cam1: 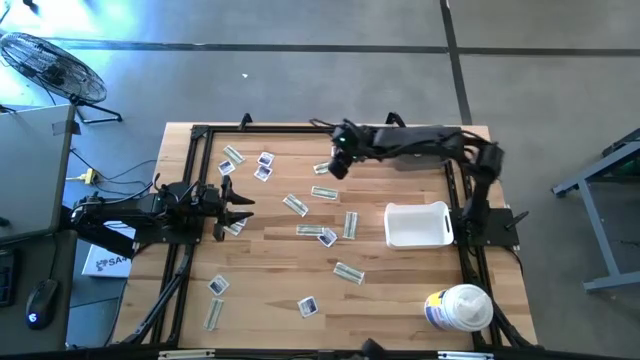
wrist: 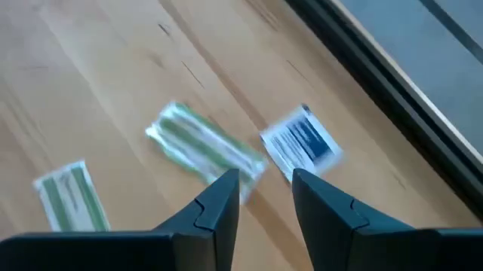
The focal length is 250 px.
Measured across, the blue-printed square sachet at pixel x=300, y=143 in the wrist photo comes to 5 cm.
